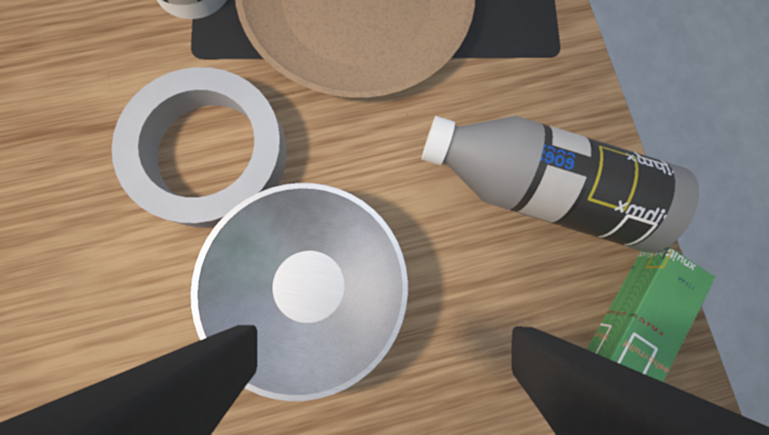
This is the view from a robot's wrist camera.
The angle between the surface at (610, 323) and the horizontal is 90°.
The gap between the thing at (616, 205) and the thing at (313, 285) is 4.8 centimetres.
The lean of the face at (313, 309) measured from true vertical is 90°.
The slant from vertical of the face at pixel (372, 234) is 48°.
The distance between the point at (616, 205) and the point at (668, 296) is 7.7 centimetres.
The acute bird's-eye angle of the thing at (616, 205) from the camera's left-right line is 17°.
